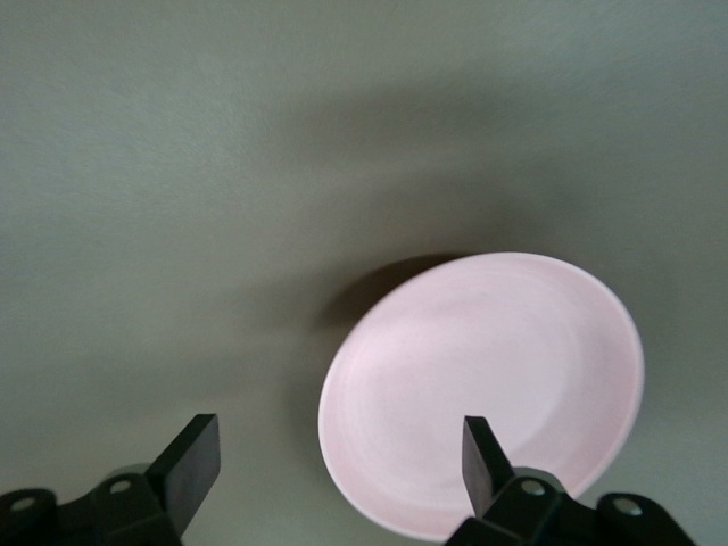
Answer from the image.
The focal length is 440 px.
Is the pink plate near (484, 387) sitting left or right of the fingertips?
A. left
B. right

B

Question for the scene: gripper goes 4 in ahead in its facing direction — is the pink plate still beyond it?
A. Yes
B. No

A

